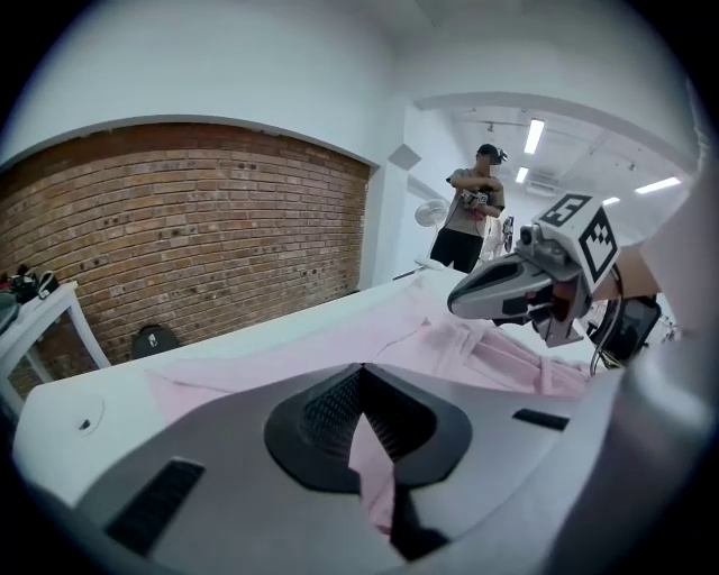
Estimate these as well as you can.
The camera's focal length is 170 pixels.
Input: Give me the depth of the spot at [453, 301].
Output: 16.2 centimetres
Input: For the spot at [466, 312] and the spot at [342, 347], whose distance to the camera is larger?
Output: The spot at [342, 347]
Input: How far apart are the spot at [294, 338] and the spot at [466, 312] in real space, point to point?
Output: 21.1 centimetres
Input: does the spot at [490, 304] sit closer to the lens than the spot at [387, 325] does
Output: Yes
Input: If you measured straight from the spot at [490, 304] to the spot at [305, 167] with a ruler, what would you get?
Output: 131.8 centimetres
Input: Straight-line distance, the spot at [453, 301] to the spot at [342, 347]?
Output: 14.0 centimetres
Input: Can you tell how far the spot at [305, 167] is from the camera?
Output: 102.6 centimetres
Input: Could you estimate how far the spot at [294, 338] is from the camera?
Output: 21.7 centimetres
